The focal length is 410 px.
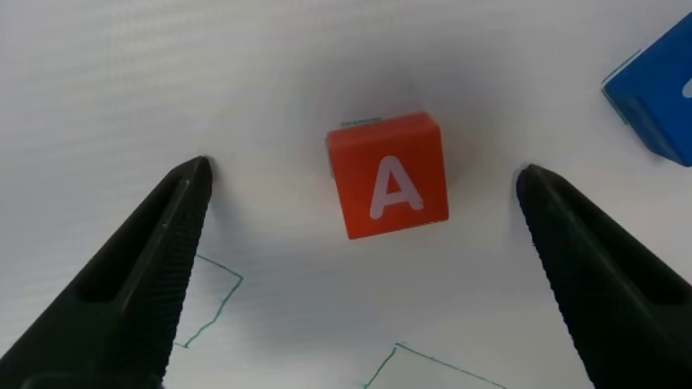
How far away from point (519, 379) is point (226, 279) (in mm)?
113

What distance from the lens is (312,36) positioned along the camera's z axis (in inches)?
3.74

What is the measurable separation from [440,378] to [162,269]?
111 mm

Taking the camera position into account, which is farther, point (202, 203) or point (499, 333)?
point (499, 333)

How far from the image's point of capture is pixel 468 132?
10.9 centimetres

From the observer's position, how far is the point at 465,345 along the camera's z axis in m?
0.14

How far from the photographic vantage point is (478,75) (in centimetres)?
10.2

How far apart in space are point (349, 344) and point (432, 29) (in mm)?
102

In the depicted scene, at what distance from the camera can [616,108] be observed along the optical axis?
0.357 ft

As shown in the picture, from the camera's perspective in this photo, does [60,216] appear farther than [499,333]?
No

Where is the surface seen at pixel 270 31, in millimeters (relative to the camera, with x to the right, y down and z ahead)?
(-18, -38, 94)

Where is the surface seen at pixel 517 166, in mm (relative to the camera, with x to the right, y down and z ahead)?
(47, -8, 114)

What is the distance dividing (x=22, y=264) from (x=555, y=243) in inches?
5.87

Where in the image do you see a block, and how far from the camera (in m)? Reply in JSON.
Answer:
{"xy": [389, 176], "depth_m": 0.104}

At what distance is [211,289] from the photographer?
126mm

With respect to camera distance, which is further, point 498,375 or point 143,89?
point 498,375

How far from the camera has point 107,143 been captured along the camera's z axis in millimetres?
103

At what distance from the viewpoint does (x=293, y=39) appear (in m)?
0.10
